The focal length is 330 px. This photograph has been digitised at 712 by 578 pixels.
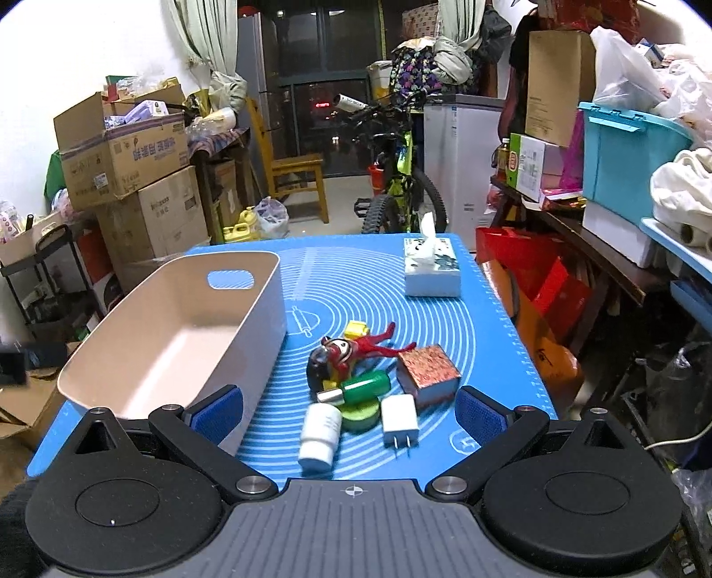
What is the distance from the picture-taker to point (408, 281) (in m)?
0.519

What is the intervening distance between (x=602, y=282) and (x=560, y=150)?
0.483 m

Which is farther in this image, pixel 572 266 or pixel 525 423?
pixel 572 266

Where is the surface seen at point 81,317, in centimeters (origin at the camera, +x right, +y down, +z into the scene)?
(-99.9, 1.4, 90.7)

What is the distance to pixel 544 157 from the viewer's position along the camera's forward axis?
847mm

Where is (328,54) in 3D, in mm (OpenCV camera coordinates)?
(-257, -2441, 2420)

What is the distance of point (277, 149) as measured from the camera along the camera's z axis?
2.396 meters

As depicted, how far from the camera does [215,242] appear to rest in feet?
4.718

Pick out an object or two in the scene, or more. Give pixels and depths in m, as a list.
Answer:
- white charger [399,420]: 0.314 m
- green bottle [362,386]: 0.333 m
- tissue box [431,267]: 0.508 m
- green disc [361,418]: 0.325 m
- mat [485,338]: 0.440 m
- white bottle [318,434]: 0.291 m

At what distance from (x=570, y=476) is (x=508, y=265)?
118.0cm

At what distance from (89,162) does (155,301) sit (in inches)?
29.44

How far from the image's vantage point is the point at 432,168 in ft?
5.691

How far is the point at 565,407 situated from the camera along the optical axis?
0.754m

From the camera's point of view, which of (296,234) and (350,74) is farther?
(350,74)

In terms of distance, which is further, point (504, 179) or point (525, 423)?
point (504, 179)

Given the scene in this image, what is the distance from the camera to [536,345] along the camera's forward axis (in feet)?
2.517

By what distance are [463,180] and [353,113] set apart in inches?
24.02

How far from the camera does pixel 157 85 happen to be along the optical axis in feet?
4.218
